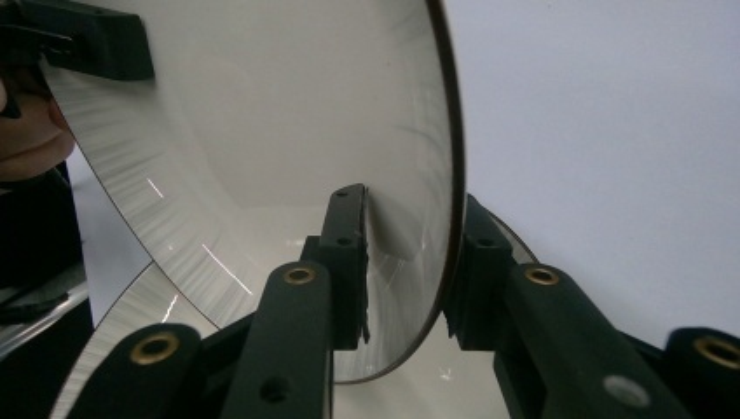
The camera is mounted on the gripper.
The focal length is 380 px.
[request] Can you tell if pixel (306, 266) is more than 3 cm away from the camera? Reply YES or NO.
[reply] YES
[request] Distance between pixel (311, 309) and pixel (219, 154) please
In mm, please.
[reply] Straight line: 120 mm.
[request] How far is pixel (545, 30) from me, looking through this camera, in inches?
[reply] It's 12.3 in away.
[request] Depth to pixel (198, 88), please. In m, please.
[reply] Its depth is about 0.148 m.
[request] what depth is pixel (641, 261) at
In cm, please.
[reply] Maybe 16.2 cm.
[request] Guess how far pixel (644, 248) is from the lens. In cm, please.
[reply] Depth: 16.5 cm.
